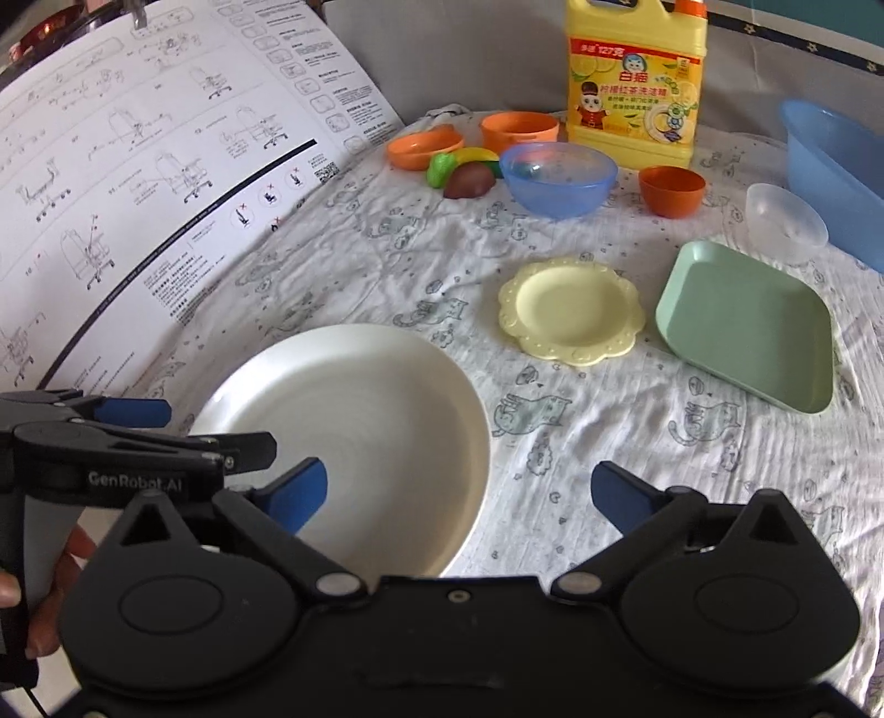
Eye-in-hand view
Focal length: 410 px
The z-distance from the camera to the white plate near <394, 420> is 23.0 cm.
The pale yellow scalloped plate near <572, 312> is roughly 9.8 cm across.
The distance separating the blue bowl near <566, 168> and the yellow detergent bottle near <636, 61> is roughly 14.6 cm.
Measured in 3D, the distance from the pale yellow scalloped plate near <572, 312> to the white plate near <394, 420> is 13.6 cm.
